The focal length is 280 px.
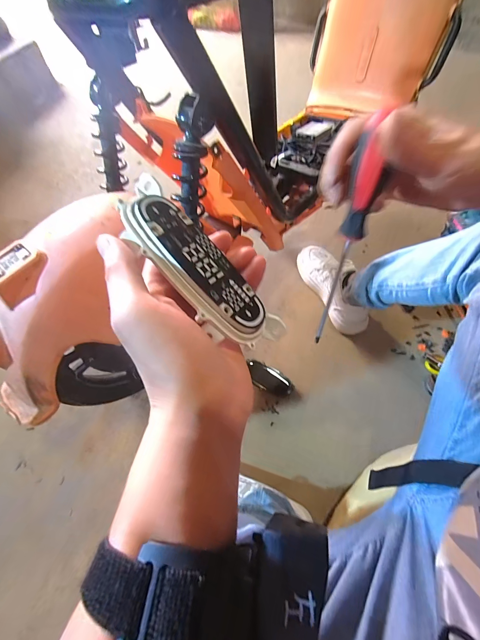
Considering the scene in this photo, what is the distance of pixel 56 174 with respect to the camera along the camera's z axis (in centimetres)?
97.0

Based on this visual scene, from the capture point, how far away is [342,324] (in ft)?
2.407

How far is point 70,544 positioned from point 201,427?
2.125ft

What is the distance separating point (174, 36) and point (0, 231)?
92.3cm

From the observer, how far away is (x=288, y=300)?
80.8 centimetres

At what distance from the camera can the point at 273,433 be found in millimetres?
632

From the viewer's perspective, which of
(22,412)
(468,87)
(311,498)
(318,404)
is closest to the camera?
(22,412)

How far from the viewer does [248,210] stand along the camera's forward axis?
468mm

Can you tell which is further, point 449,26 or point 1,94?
point 1,94

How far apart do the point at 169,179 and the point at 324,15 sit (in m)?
0.645

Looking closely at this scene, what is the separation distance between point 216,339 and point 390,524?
310 millimetres

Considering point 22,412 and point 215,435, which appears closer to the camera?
point 215,435

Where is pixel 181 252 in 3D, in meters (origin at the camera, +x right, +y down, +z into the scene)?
(-0.039, -0.045, 0.182)

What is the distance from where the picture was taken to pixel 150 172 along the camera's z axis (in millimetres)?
516

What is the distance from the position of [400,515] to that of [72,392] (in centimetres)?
52.2

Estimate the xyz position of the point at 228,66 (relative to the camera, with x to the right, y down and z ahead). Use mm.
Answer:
(-20, -439, 477)

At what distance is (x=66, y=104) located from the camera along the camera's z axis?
117.1 centimetres

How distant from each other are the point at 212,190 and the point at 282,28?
1.673 m

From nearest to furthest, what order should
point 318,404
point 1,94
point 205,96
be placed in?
point 205,96
point 318,404
point 1,94

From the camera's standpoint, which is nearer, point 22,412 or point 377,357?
point 22,412

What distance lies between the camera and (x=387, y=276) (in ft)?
1.823

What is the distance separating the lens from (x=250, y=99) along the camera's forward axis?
0.532 m

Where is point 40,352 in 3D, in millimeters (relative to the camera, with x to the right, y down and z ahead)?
(-249, 40, 345)
